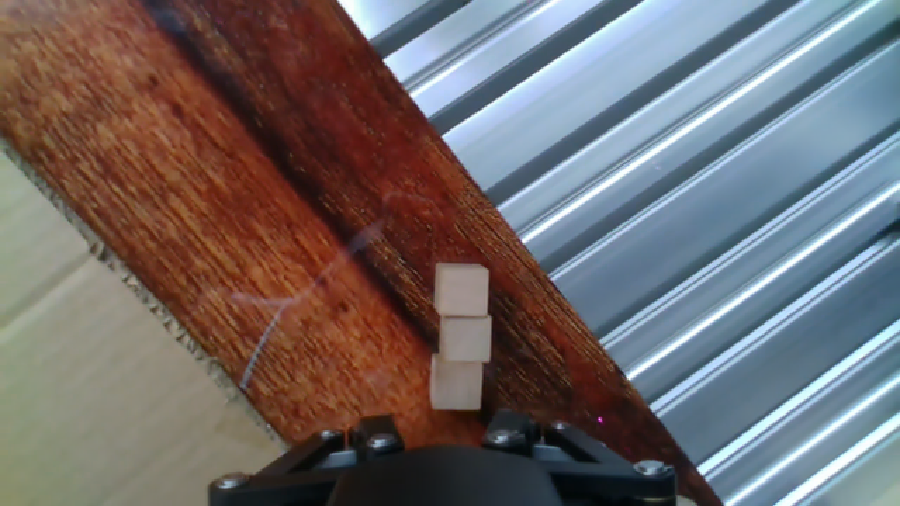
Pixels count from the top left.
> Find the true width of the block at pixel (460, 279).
Roughly 22 millimeters.
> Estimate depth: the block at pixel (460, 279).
258 millimeters.
